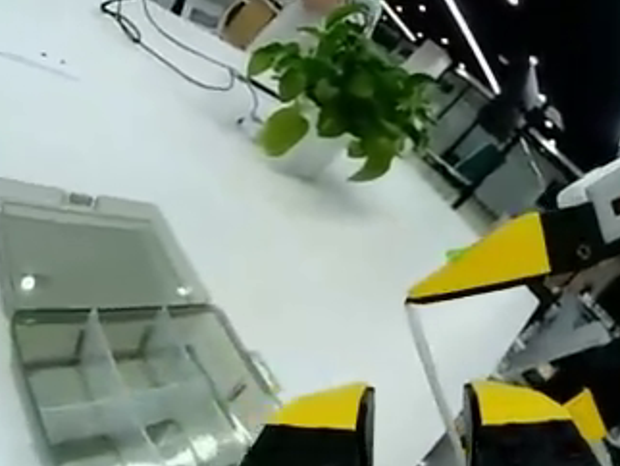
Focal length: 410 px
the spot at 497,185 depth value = 4.785 m.
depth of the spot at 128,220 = 0.322 m.
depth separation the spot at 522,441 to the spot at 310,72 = 0.576 m.
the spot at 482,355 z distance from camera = 0.666 m.
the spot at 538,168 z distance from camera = 4.578 m.
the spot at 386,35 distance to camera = 4.764 m.
